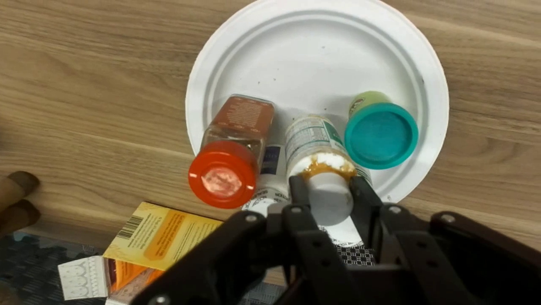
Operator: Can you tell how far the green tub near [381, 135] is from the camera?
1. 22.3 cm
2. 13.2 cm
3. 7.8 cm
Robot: 1
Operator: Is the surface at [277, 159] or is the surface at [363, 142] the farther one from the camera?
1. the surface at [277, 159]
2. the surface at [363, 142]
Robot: 1
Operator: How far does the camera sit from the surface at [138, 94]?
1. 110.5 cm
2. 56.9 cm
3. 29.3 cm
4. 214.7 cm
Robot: 3
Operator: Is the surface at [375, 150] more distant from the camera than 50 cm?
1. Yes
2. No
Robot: 2
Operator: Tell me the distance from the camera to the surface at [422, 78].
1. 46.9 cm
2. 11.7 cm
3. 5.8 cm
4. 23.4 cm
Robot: 4
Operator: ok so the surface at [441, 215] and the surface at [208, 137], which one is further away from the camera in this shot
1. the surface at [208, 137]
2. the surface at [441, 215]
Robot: 1
